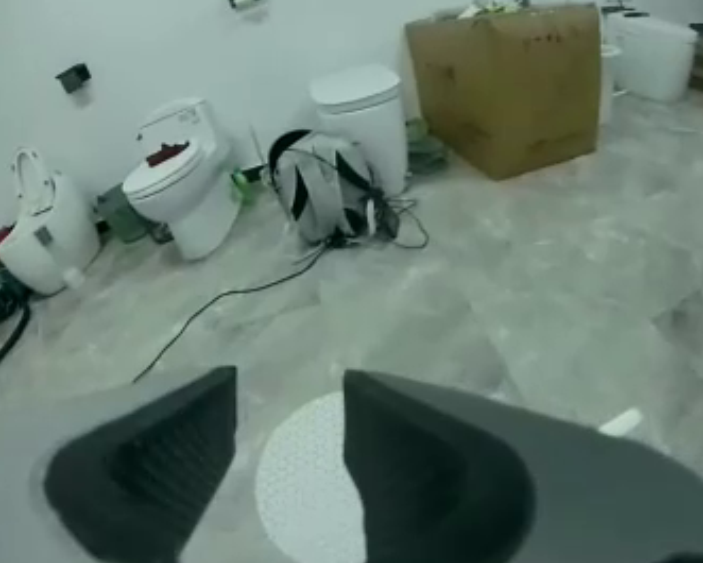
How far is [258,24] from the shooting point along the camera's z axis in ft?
4.240

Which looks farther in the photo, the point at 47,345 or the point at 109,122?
the point at 109,122

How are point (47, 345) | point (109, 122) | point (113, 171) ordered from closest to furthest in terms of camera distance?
point (47, 345) < point (109, 122) < point (113, 171)

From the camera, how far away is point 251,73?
4.767ft

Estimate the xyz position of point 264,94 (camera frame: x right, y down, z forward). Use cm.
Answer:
(-46.7, -104.0, 154.3)

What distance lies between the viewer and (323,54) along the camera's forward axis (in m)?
1.463

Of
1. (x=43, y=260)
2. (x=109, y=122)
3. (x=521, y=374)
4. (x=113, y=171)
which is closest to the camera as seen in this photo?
(x=521, y=374)

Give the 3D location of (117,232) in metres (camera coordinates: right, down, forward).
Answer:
(-1.402, -0.252, 1.608)

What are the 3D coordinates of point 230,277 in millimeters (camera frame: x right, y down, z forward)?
(-469, -7, 1198)

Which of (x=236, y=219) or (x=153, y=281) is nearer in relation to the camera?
(x=153, y=281)

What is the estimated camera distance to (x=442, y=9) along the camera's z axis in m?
1.400

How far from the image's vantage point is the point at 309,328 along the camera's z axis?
3.079 feet

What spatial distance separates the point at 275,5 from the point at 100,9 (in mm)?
1004

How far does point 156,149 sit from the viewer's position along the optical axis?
4.277 feet

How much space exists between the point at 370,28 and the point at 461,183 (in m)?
1.003

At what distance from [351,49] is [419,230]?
1.132 metres

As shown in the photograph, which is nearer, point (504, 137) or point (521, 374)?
point (521, 374)

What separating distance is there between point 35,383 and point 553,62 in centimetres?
236.7

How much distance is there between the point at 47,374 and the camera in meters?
0.935

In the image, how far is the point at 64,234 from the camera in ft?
4.349

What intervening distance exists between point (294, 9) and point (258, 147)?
0.818m

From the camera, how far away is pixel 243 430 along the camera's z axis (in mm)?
734

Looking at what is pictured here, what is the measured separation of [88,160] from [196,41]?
41.78 inches
